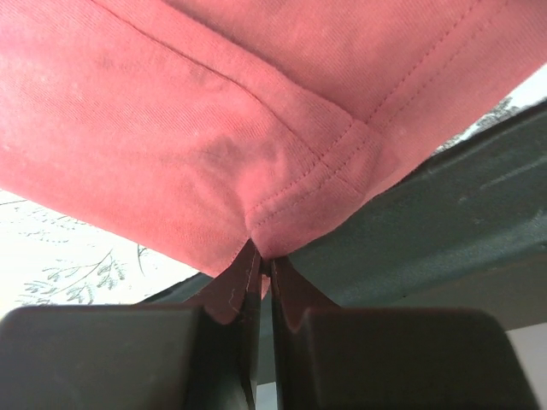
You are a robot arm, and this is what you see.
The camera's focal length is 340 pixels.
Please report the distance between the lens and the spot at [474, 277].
Roughly 6.0 inches.

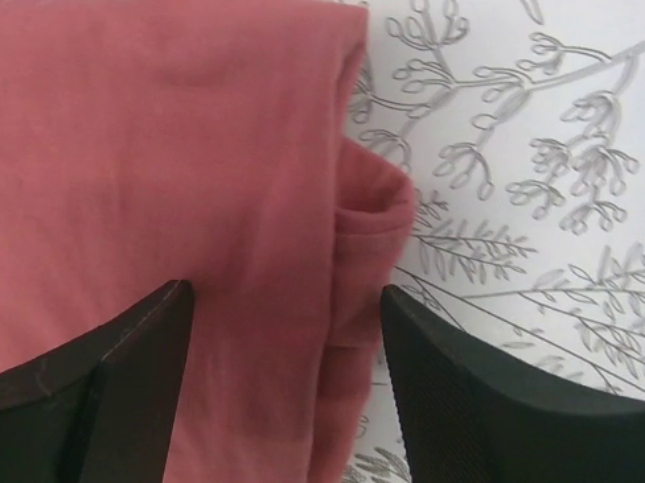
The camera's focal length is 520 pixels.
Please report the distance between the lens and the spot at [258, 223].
Roughly 5.6 inches.

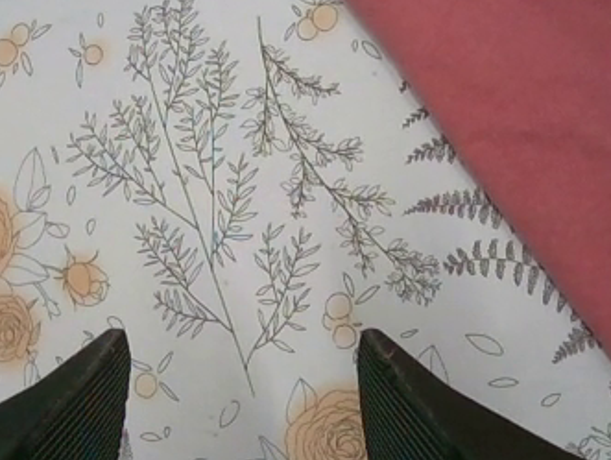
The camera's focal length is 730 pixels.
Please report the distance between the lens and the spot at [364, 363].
Roughly 5.7 inches.

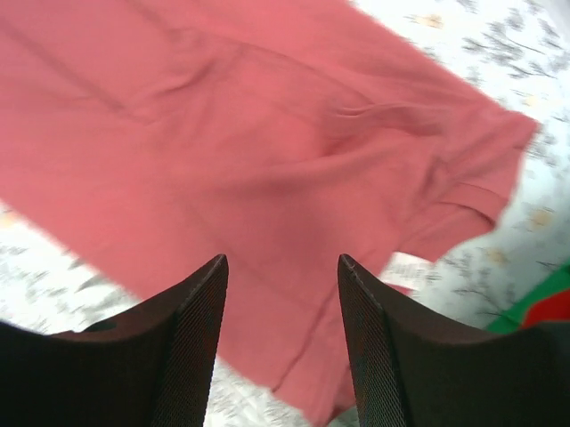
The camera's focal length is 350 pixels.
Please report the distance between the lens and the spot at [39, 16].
Roughly 10.3 inches.

